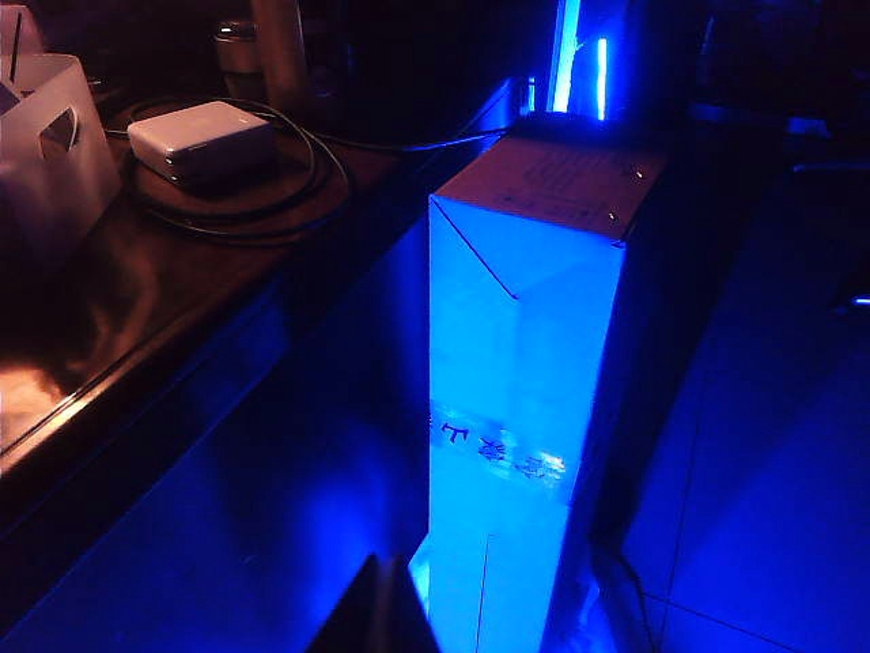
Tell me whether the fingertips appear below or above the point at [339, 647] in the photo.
above
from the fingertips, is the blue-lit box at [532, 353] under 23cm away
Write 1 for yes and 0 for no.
0
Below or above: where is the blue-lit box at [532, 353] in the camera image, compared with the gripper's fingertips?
above
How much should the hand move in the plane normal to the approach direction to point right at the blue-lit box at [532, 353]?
right by 5.8cm, then down by 13.1cm
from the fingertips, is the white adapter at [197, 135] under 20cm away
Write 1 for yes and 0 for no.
0
